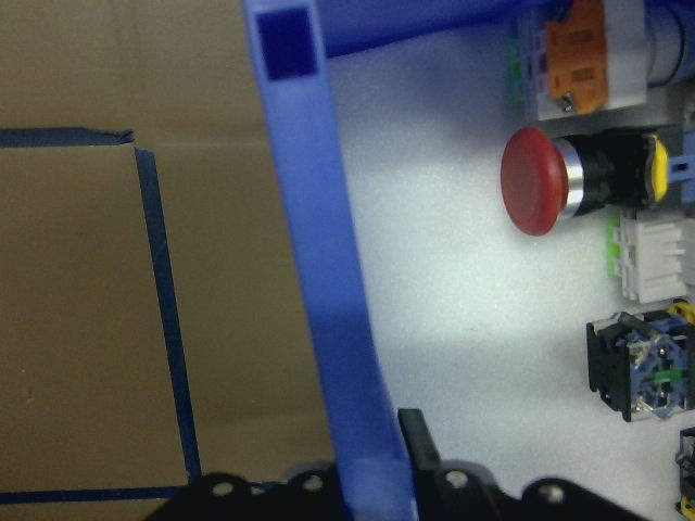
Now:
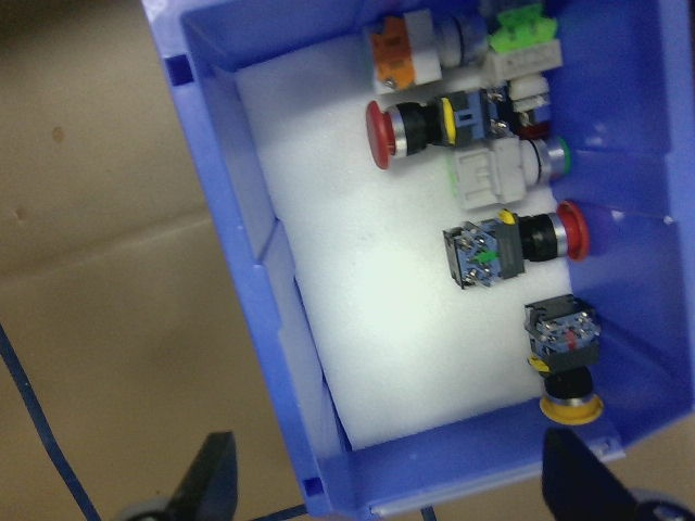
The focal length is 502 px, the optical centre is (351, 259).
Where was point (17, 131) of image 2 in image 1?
out of view
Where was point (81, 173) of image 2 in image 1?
out of view
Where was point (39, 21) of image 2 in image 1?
out of view
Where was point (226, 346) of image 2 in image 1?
out of view
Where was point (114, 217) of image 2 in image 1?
out of view
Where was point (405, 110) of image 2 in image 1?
moved
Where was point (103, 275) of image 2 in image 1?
out of view
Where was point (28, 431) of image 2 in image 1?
out of view
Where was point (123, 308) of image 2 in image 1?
out of view
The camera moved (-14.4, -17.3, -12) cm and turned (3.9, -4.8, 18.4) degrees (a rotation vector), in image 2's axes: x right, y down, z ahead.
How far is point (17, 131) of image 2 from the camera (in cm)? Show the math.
Same point in image 1: out of view, so can't triangulate
Depth ≈ 29.9 cm
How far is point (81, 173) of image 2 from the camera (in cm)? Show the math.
Same point in image 1: out of view, so can't triangulate
Depth ≈ 30.7 cm
